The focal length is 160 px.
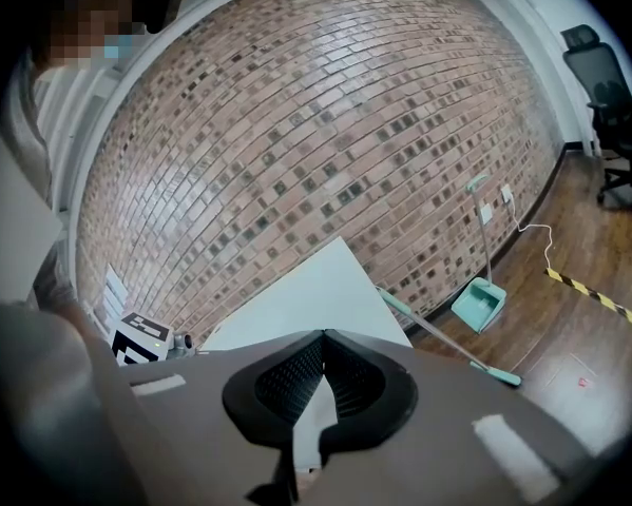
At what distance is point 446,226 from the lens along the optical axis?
0.593 m

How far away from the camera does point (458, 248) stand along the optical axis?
0.622 m

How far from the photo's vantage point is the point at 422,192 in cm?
55.7

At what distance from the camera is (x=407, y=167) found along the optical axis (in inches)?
20.89

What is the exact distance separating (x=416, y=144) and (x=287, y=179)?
0.538m

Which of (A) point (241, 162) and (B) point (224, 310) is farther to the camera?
(B) point (224, 310)

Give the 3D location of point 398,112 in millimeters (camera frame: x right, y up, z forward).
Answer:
(322, 566, 464)

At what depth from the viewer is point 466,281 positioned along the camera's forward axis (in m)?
0.678

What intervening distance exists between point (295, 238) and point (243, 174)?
329mm

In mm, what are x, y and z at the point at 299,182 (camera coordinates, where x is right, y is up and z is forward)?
(-64, 261, 564)

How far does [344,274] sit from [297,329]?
0.146 m

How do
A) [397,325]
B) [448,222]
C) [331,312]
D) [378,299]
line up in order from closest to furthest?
[397,325] < [378,299] < [331,312] < [448,222]

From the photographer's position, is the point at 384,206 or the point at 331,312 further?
the point at 384,206

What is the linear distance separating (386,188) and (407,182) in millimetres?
97

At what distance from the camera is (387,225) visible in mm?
601

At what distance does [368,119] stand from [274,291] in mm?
750

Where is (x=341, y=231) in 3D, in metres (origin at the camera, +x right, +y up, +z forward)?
(0.099, 0.085, 0.614)

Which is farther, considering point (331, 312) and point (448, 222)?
point (448, 222)

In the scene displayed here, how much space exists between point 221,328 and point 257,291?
25.9cm

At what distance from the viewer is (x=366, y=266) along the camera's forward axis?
654mm

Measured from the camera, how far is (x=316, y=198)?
58.0cm

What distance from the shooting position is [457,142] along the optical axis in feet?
1.568

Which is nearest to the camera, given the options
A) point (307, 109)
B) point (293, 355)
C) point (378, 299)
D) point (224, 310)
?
point (293, 355)
